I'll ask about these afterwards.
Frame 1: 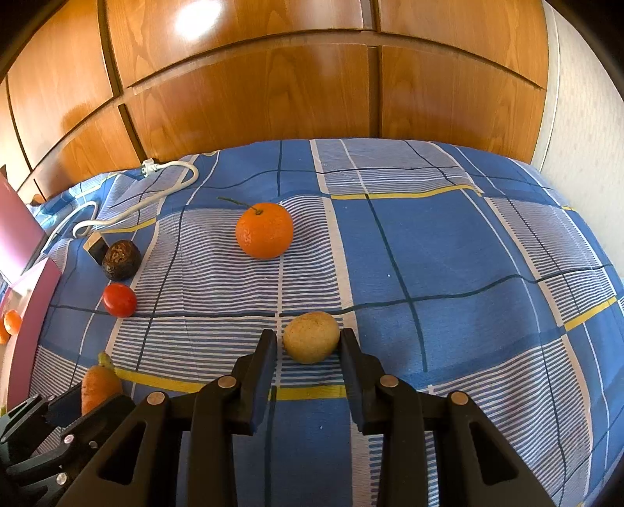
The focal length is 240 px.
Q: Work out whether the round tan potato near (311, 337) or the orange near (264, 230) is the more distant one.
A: I'd go with the orange.
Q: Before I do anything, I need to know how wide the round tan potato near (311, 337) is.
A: 2.8 centimetres wide.
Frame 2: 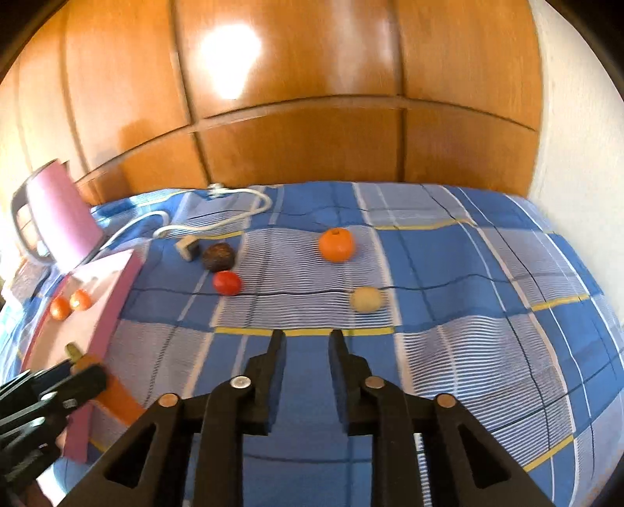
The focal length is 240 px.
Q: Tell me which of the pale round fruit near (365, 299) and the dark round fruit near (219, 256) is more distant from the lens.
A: Probably the dark round fruit.
